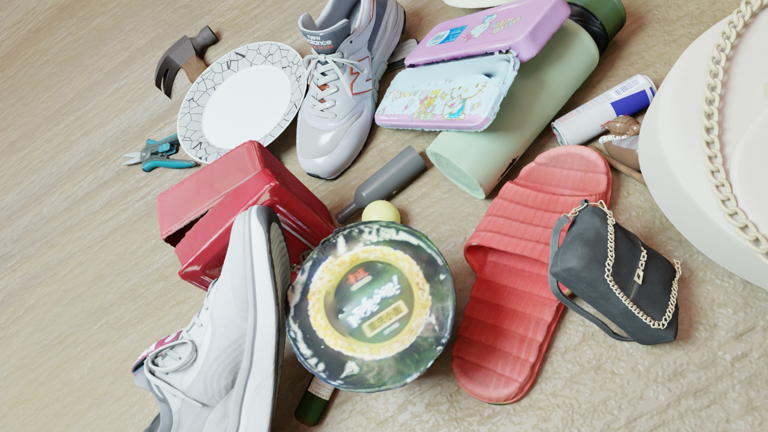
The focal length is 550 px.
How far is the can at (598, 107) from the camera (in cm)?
52.6
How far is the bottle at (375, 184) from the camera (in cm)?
59.6
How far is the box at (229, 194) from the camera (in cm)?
55.7
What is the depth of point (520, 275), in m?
0.45
